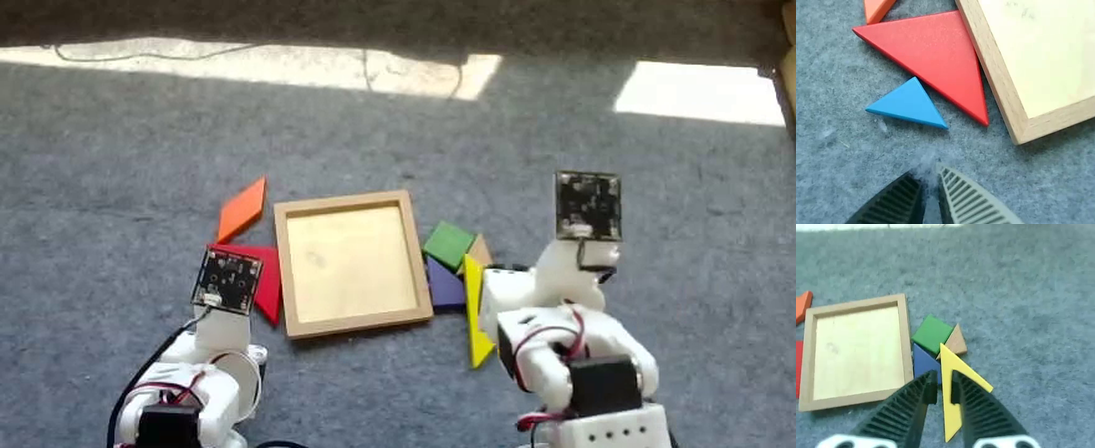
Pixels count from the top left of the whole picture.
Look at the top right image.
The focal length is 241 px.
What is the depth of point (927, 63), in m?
0.133
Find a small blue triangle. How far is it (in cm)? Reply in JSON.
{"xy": [907, 103], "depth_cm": 13.2}
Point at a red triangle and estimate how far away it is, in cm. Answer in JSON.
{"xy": [937, 54], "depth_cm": 13.3}
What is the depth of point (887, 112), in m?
0.132
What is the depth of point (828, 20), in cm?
15.2
